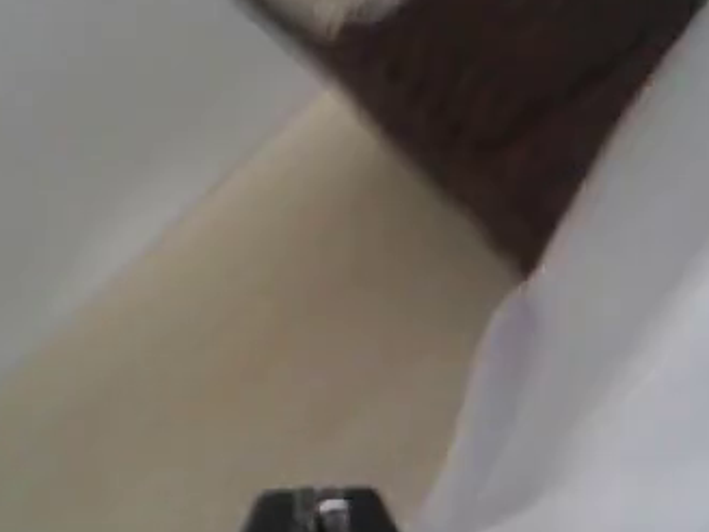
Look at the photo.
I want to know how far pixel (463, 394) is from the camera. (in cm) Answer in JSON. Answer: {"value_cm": 58.4}
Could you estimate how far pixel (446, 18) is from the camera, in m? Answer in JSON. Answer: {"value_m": 0.323}
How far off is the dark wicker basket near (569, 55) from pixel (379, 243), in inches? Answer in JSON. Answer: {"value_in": 12.3}
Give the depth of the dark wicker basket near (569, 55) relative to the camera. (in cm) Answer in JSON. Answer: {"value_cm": 35.3}
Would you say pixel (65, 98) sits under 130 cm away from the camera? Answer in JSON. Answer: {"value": true}
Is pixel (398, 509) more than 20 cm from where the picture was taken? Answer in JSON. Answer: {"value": true}
